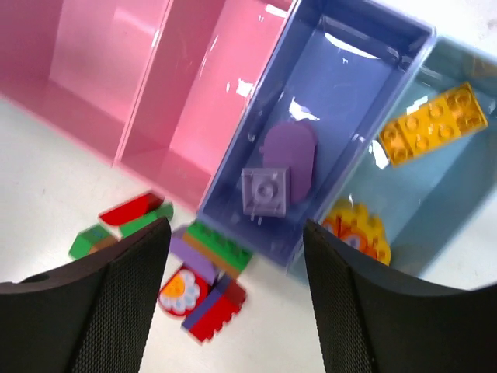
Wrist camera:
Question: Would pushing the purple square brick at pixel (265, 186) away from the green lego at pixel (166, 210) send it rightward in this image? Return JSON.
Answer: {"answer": "yes"}

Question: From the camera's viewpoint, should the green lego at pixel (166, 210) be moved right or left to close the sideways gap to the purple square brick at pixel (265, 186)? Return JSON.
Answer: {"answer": "right"}

